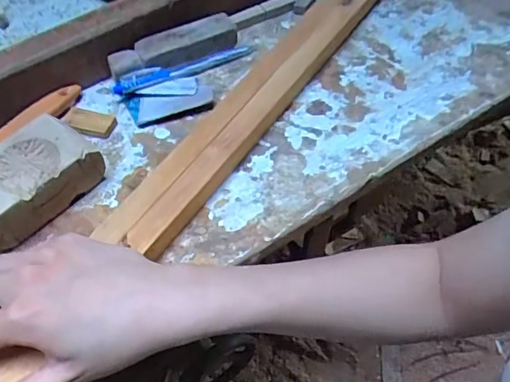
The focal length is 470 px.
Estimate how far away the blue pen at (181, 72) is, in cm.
42.0
